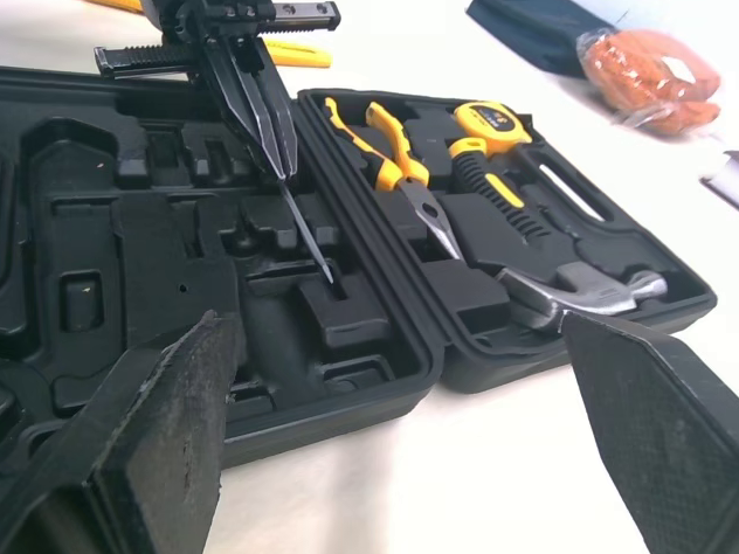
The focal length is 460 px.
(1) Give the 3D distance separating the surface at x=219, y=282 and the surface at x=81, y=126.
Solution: 128 millimeters
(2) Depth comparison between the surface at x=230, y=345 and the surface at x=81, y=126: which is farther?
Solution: the surface at x=81, y=126
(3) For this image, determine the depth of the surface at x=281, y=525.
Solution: 143 millimeters
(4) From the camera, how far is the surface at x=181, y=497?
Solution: 66 millimeters
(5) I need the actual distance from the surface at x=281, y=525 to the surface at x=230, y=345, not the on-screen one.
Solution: 77 millimeters
